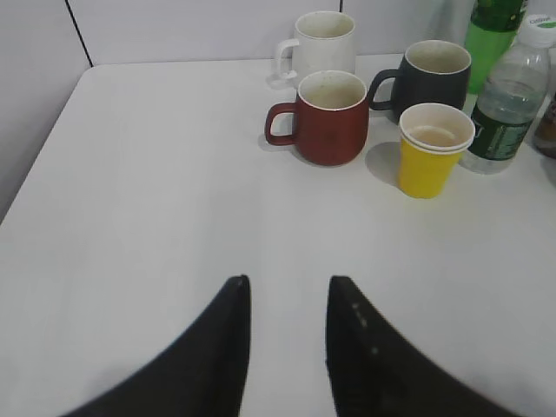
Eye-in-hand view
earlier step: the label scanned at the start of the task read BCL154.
Which would the camera see as farther away: the spot at pixel (471,194) or the spot at pixel (147,400)? Return JSON.
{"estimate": "spot at pixel (471,194)"}
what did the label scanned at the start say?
the label scanned at the start said BCL154.
In this photo, does the tabletop @ (157,192) lie less than 64 centimeters from the point the shot was taken from? Return JSON.
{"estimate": true}
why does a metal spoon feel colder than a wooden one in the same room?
metal conducts heat away from your hand faster than wood does.
Depth estimate for the spot at pixel (498,343), please. Use centimeters. Return JSON.
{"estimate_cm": 35.5}
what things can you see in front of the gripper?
mugs, a yellow cup and bottles
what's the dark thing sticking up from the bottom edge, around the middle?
the gripper's two fingers
What is the Euclidean distance between the tabletop @ (157,192) and the spot at pixel (338,86), in centimeters? Return JSON.
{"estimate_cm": 24.1}
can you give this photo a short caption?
cups and bottles on a white table
